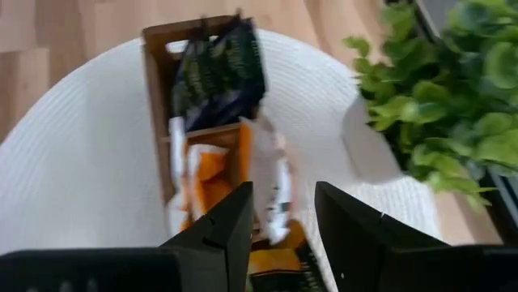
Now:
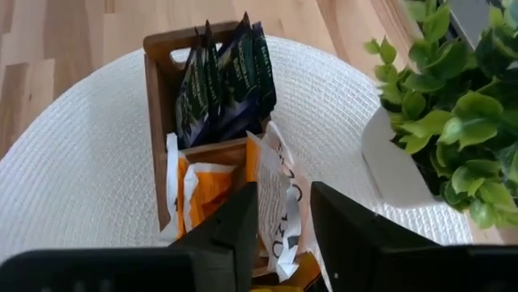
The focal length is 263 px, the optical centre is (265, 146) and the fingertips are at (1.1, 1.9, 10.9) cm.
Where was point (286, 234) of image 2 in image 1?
[278, 201]
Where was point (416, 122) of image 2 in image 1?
[383, 105]
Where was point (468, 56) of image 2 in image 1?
[428, 52]
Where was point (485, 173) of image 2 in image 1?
[440, 149]
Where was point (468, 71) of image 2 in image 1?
[427, 64]
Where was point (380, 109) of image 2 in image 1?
[357, 97]
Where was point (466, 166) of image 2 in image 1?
[425, 143]
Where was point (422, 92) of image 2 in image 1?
[391, 81]
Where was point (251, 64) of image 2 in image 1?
[243, 56]
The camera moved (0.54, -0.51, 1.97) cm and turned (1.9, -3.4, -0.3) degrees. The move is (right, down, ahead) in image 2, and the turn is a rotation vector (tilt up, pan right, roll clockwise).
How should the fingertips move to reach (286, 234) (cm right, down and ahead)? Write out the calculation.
Same point in image 1: (278, 201)
Lens distortion: small
Without the rotation = (278, 201) rotated by (-1.9, 3.4, 0.3) degrees = (294, 211)
Parallax in y = 211 − 234 = -23 px
Pixels from centre = 211 − 146 = 65 px
Depth = (focal length × move down − pixels from centre × move ahead) / parallax = (263 × (-0.51) − 65 × 1.97) / (-23) = (-134.13 − 128.05) / (-23) = -262.18 / (-23) = 11.4 cm
Right of the camera = (x − centre x) × depth / focal length = (286 − 265) × 11.4 / 263 = 0.9 cm
Down from the camera = (y − centre y) × depth / focal length = (234 − 146) × 11.4 / 263 = 3.8 cm
From the fingertips = (right, down, depth) − fingertips = (0.9, 3.8, 11.4) − (1.1, 1.9, 10.9) = (-0.2, 1.9, 0.5) cm
If I closed now, would that point be between the fingertips? no
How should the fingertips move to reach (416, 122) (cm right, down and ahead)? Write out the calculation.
Same point in image 1: (383, 105)
Lens distortion: small
Without the rotation = (383, 105) rotated by (-1.9, 3.4, 0.3) degrees = (402, 114)
Parallax in x = 402 − 416 = -14 px
Pixels from centre = 402 − 265 = 137 px
Depth = (focal length × move right − pixels from centre × move ahead) / parallax = (263 × 0.54 − 137 × 1.97) / (-14) = (142.02 − 269.89) / (-14) = -127.87 / (-14) = 9.1 cm
Right of the camera = (x − centre x) × depth / focal length = (416 − 265) × 9.1 / 263 = 5.2 cm
Down from the camera = (y − centre y) × depth / focal length = (122 − 146) × 9.1 / 263 = -0.8 cm
From the fingertips = (right, down, depth) − fingertips = (5.2, -0.8, 9.1) − (1.1, 1.9, 10.9) = (4.1, -2.7, -1.8) cm
If I closed now, would that point be between the fingertips? no
